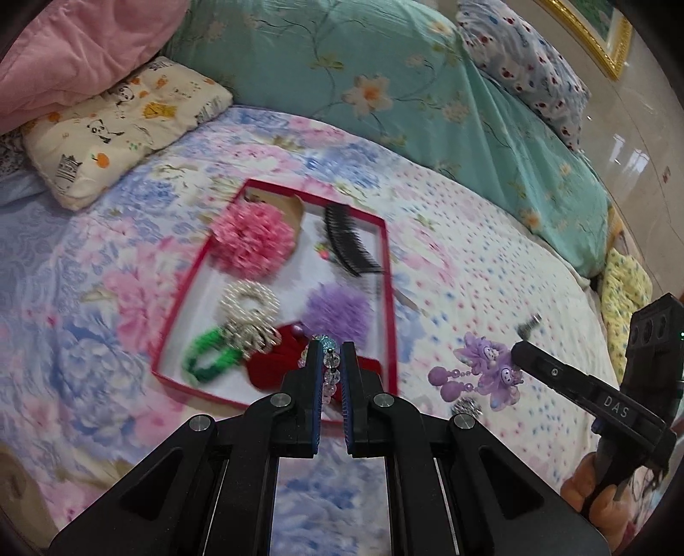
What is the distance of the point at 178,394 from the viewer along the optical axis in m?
0.182

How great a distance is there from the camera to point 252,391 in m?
0.209

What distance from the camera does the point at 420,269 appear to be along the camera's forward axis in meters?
0.382

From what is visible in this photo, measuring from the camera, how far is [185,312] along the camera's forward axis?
8.75 inches

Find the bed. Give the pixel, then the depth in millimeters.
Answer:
[492,265], 475 millimeters

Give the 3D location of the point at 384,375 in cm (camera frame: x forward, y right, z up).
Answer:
(25.0, 5.5, -9.4)

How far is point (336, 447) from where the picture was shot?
0.199 meters

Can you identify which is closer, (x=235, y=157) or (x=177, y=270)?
(x=177, y=270)

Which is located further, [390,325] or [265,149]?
[265,149]

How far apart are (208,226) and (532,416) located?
51.5cm

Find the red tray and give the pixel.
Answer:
[391,274]

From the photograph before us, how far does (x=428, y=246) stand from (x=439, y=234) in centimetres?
7.7

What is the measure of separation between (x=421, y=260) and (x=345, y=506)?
1.140 feet

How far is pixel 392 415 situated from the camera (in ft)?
0.233

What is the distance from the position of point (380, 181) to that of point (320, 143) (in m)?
0.145

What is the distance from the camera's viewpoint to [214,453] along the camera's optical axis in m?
0.062

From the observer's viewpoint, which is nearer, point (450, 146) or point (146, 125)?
point (146, 125)

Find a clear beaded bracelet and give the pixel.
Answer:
(331, 377)

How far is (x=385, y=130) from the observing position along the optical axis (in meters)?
0.510

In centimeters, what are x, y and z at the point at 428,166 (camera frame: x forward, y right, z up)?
(56.3, 23.7, 27.7)
